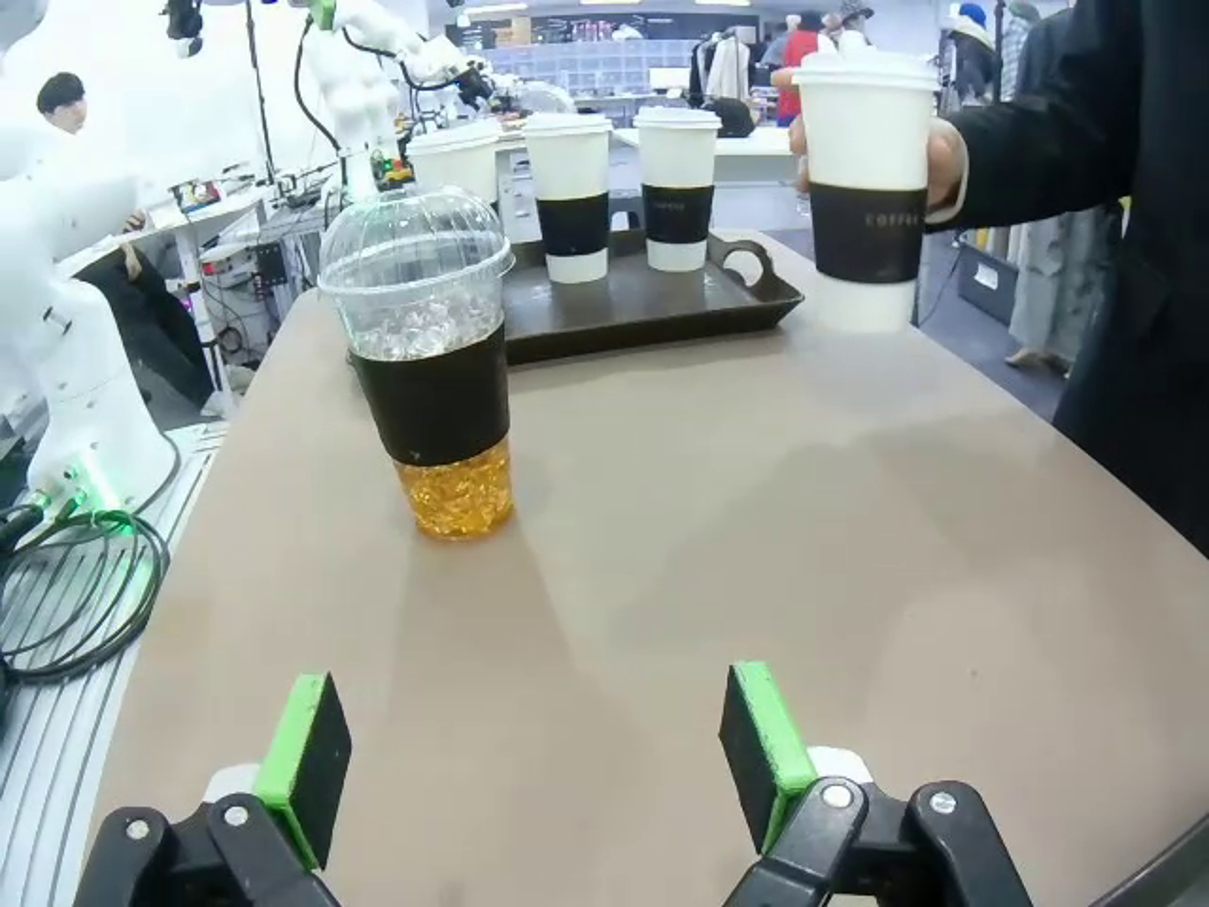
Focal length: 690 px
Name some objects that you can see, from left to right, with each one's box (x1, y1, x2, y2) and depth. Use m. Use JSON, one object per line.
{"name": "clear plastic cup", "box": [319, 189, 514, 539], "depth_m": 0.274}
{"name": "dark brown serving tray", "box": [504, 231, 803, 365], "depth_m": 0.629}

